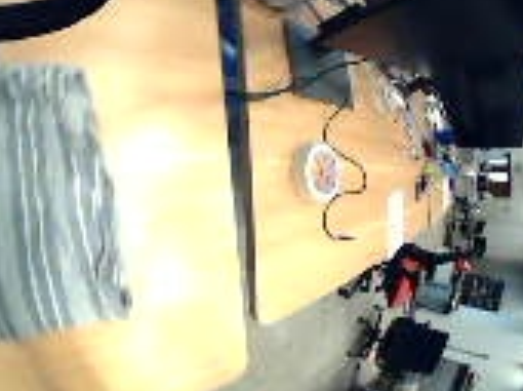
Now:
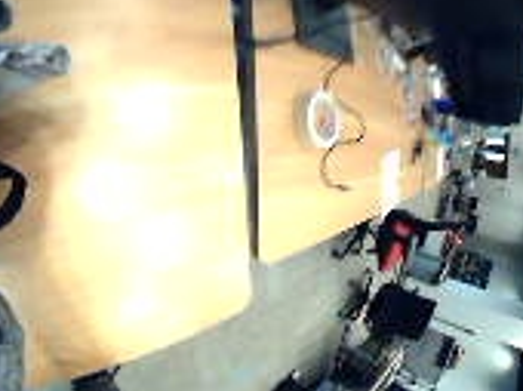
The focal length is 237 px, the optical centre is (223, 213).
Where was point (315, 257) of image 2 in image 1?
[322, 297]
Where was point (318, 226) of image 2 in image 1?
[319, 281]
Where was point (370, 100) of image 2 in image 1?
[370, 142]
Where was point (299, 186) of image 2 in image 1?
[299, 242]
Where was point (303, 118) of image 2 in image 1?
[301, 172]
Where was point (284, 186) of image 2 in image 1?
[283, 239]
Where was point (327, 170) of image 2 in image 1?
[328, 223]
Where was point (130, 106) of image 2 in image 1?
[128, 171]
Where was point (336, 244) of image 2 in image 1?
[344, 283]
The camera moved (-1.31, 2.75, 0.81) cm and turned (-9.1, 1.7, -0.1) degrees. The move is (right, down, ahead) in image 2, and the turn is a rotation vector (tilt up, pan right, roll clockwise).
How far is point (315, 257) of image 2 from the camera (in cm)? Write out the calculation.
Match in image 1: (322, 297)
Lens distortion: too large to triangulate
Depth: about 193.3 cm
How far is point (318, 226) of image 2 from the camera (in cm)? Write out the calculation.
Match in image 1: (319, 281)
Lens distortion: too large to triangulate
Depth: about 48.4 cm
